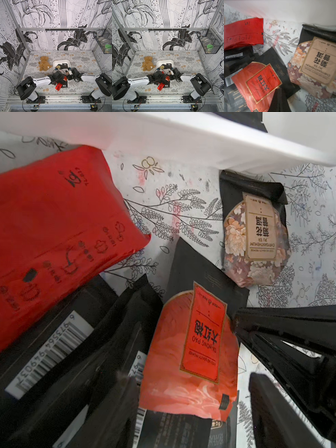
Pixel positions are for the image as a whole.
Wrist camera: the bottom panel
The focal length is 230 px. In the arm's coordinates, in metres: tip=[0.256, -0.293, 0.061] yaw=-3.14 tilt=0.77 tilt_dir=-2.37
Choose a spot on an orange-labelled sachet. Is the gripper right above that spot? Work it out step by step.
Orange-labelled sachet: at (191, 349)
Going straight down, the gripper lands at: (160, 363)
Offset right in the image ≈ 0.022 m
Offset up in the image ≈ 0.001 m
Image right, in the arm's axes = (cos(yaw), sin(yaw)) = (cos(-3.14), sin(-3.14)) = (-1.000, -0.002)
Image up, in the arm's axes = (-sin(yaw), cos(yaw)) = (0.002, -1.000)
Move = offset right × image right + offset up × image up = 0.022 × (-1.000, -0.002) + 0.001 × (0.002, -1.000) = (-0.022, -0.001) m
Goal = tip + move = (0.256, -0.293) + (-0.022, -0.001) = (0.234, -0.294) m
Length of the move = √((-0.022)² + (-0.001)²) = 0.022 m
Lined up (within 0.02 m)? 0.022 ≥ 0.02, so no
